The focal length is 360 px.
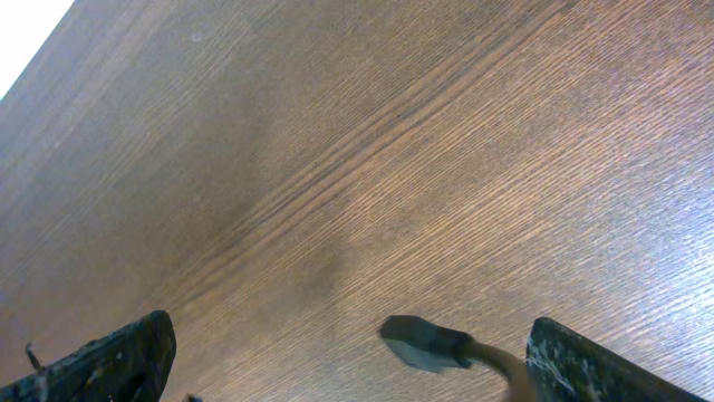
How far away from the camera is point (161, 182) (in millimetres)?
360

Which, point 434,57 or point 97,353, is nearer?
point 97,353

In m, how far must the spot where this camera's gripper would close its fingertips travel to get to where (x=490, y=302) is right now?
0.166

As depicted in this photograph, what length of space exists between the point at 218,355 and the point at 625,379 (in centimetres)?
31.8

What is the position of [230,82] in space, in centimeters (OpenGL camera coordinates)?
(-11.5, 11.0, -33.6)

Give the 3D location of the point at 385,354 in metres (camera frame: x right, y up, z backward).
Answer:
(0.022, -0.109, -0.255)

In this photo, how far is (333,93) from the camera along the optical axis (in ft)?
0.956

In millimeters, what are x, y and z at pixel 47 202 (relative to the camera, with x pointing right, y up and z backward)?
(-373, -3, -436)

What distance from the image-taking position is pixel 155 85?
14.86 inches

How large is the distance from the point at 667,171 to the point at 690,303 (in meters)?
0.072

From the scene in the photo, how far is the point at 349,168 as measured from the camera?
11.00 inches

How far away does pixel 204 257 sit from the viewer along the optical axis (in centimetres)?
32.9

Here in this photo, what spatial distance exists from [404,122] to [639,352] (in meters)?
0.198

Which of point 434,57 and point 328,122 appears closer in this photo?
point 434,57

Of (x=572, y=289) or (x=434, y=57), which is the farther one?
(x=434, y=57)

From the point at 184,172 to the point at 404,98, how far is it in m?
0.222

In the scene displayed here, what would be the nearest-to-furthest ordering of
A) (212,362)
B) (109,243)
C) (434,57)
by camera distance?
(434,57), (212,362), (109,243)

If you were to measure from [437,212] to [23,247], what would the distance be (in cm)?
51.0

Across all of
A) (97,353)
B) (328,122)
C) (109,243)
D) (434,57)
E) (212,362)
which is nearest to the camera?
(97,353)

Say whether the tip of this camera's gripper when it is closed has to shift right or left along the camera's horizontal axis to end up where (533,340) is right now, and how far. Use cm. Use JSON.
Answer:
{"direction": "right", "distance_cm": 4.7}

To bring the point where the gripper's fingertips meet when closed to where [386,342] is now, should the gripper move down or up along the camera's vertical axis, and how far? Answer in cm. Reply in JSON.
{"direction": "down", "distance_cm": 6.6}

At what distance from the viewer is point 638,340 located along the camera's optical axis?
20.0 cm

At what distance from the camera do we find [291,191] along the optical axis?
29.8 cm

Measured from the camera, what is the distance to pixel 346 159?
0.281 m

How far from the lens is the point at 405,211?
0.259 m

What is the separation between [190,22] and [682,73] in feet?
1.321

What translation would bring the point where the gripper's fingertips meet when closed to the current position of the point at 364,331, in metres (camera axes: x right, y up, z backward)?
(0.008, -0.060, -0.168)
